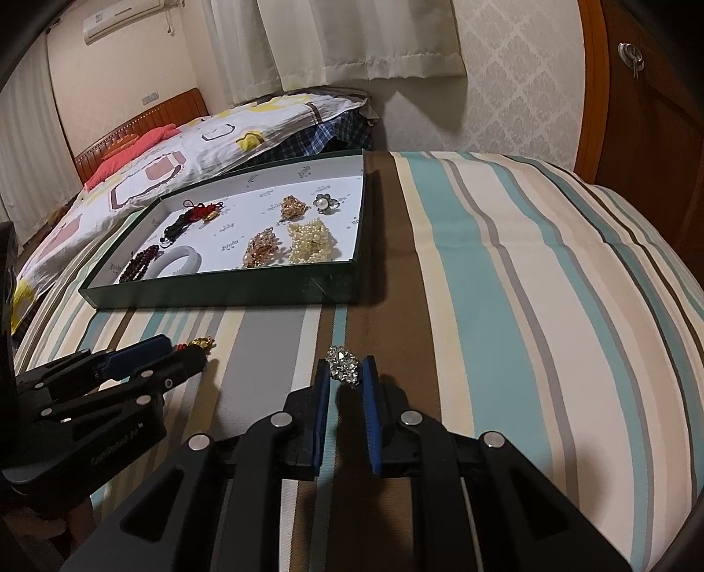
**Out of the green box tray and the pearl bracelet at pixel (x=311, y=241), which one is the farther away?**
the pearl bracelet

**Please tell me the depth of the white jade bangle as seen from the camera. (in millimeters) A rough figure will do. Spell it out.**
two hundred twenty-nine millimetres

